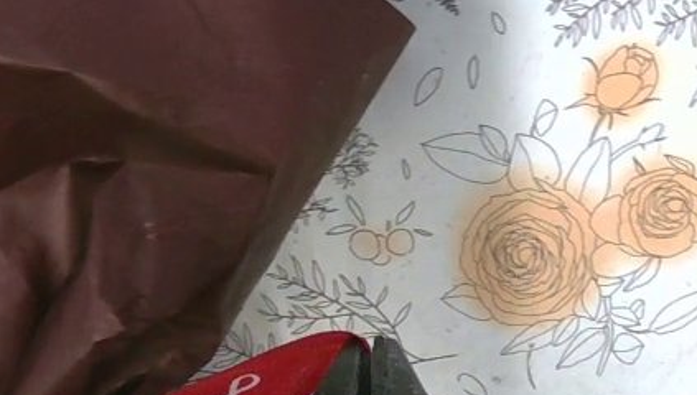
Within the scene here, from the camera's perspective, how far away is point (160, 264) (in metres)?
0.17

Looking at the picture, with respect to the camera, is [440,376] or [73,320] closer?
[73,320]

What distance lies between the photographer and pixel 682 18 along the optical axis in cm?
20.0

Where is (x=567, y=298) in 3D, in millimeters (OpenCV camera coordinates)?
(65, 30, 208)

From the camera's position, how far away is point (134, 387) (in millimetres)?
190

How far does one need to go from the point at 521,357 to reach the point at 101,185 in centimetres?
12.8

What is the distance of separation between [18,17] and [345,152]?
96mm

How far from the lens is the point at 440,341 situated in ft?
0.70

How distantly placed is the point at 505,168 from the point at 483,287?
3.6cm

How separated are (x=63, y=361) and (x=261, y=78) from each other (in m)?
0.09

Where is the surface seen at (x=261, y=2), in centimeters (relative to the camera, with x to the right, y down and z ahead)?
(-1.9, -4.2, 16.1)

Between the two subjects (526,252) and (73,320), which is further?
(526,252)

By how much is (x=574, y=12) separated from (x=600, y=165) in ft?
0.14

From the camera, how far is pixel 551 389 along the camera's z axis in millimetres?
210

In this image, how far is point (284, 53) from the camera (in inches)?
6.47

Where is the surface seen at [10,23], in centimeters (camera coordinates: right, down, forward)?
(-6.4, -3.3, 14.1)

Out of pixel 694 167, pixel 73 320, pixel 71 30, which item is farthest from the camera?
pixel 694 167

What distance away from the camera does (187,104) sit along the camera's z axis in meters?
0.15

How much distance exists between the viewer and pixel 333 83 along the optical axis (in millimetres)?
174

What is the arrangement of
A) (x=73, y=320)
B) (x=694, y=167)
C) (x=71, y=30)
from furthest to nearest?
1. (x=694, y=167)
2. (x=73, y=320)
3. (x=71, y=30)

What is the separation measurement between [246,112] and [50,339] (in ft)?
0.25

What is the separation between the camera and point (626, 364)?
0.21m

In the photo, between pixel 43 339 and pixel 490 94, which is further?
pixel 490 94
